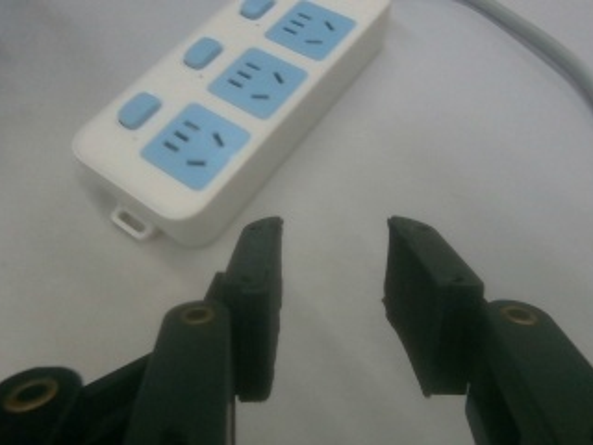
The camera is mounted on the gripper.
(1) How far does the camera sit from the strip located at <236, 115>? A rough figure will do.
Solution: It's 0.17 m away.
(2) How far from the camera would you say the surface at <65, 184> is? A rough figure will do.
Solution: 0.19 m, roughly.
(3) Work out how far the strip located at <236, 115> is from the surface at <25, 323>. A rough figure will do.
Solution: It comes to 0.12 m.
